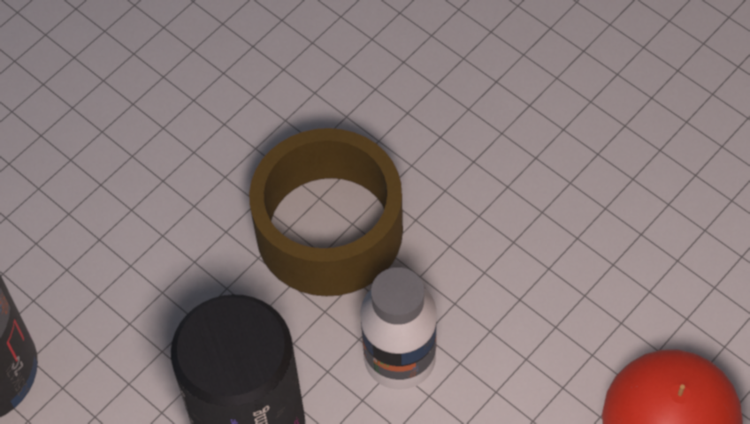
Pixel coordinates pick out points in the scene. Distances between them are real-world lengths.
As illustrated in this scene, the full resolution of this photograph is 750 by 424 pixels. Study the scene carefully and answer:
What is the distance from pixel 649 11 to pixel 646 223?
0.538 feet

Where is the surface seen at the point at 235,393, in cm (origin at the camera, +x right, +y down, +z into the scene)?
(-7.4, 9.6, 90.2)

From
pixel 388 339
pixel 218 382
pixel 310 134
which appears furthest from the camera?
pixel 310 134

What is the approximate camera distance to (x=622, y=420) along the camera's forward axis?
0.956m

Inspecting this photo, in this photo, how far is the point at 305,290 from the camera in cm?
106.1

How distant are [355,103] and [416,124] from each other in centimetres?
4.4

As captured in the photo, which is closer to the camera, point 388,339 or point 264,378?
point 264,378

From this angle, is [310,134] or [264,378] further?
[310,134]

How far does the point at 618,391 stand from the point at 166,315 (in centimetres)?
28.7

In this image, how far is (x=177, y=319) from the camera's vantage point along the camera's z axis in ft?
3.473

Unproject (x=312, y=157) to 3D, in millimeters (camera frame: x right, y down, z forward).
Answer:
(-39, -34, 1078)

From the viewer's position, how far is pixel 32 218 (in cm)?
109.6

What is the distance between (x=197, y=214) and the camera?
3.590 feet

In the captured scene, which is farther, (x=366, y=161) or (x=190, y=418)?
(x=366, y=161)

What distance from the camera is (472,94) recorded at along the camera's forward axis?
3.714 ft

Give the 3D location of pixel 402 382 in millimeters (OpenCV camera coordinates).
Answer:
(17, 103, 1023)

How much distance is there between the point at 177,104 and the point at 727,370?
1.304 feet

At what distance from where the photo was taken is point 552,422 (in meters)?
1.019

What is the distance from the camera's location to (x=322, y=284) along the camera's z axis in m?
1.049

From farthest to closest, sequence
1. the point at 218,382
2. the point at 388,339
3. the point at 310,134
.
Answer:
the point at 310,134 → the point at 388,339 → the point at 218,382

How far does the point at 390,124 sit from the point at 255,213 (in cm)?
13.2

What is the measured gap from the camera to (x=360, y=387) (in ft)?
3.390

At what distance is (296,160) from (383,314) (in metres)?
0.154
